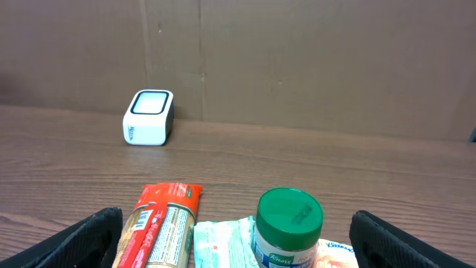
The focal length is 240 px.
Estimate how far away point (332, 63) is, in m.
0.541
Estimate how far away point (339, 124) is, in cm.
59.6
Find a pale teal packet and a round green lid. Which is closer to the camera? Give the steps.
Pale teal packet: at (222, 243), depth ≈ 27.2 cm
Round green lid: at (290, 215), depth ≈ 23.2 cm
Compare the depths: 23.2 < 27.2
Closer to the camera: round green lid
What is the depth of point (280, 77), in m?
0.572
